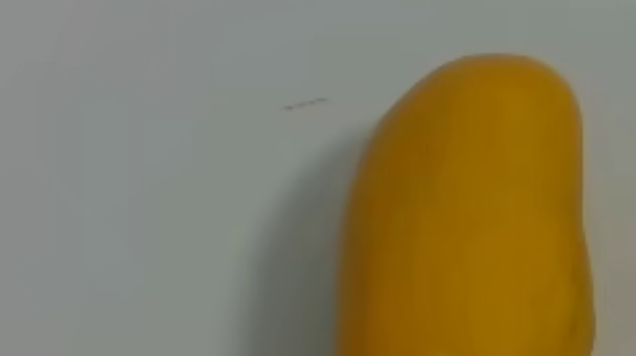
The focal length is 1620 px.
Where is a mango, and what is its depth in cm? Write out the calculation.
Position in the image: (461, 274)
Edges: (339, 284), (589, 284)
Apparent span = 589 - 339 = 250 px
True span: about 5.0 cm
Distance = focal length * true span / apparent span = 1620 * 5.0 / 250 = 32.4 cm
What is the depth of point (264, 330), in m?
0.356
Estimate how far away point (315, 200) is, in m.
0.375
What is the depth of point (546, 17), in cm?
40.3
